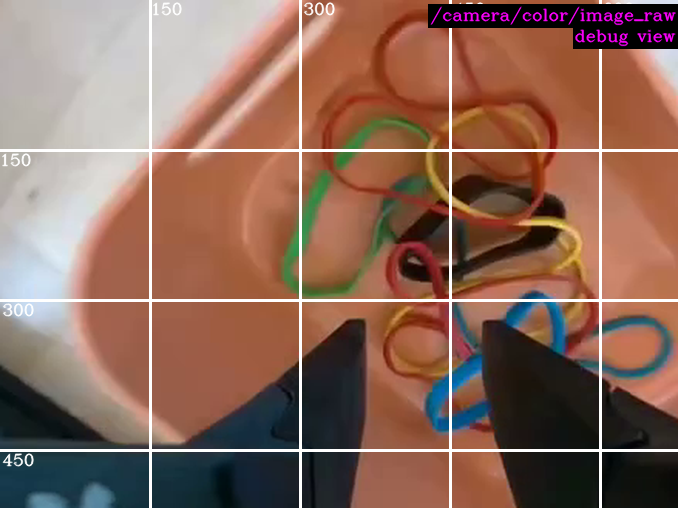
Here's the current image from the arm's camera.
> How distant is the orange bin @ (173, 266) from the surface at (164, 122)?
About 6 cm.
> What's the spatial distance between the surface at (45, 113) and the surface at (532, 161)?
About 17 cm.
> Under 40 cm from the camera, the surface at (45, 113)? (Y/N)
Y.
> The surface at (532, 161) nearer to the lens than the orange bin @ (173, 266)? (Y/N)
N.
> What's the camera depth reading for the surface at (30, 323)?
About 21 cm.
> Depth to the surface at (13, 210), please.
About 19 cm.
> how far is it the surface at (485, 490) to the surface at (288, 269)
About 12 cm.
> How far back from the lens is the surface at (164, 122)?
About 18 cm.
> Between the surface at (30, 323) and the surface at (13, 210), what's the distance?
About 5 cm.
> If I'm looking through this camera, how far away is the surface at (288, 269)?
About 19 cm.
